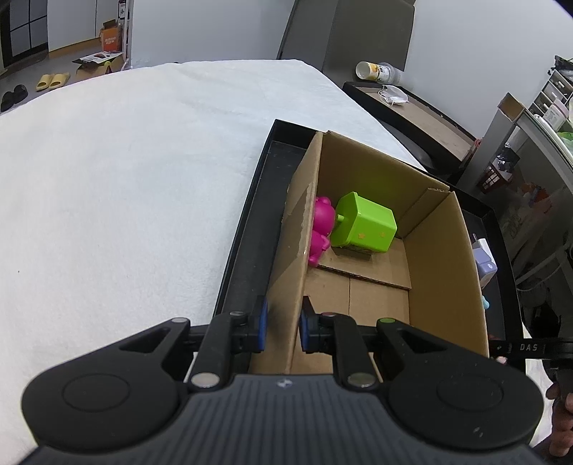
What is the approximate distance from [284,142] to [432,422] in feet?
1.220

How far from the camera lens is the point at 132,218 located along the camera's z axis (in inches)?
9.55

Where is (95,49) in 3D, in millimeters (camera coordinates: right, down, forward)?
(-1527, -1541, 1319)

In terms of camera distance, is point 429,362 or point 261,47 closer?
point 429,362

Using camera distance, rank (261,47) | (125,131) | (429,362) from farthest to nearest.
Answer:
(261,47) → (125,131) → (429,362)

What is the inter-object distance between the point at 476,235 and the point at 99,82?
772 millimetres

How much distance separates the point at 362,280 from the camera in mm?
262

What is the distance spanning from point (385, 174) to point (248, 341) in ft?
0.684

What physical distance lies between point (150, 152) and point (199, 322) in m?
0.227

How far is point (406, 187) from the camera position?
0.815ft

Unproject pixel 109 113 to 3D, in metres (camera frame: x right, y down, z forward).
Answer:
(-0.279, -0.203, 0.326)

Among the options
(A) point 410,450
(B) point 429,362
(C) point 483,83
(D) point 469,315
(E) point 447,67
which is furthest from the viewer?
(E) point 447,67

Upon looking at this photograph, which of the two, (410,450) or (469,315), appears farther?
(469,315)

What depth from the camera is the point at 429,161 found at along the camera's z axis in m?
0.531

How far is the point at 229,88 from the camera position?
43.7 centimetres

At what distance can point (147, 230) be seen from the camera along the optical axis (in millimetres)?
240

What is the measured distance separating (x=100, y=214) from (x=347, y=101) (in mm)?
522

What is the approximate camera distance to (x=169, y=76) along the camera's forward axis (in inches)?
16.72

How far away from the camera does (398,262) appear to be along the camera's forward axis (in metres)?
0.283

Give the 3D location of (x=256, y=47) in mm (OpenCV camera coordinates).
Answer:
(-166, -1191, 1335)

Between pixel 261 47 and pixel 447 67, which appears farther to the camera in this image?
pixel 261 47

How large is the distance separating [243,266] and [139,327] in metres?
0.110

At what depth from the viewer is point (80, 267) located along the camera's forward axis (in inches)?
7.80
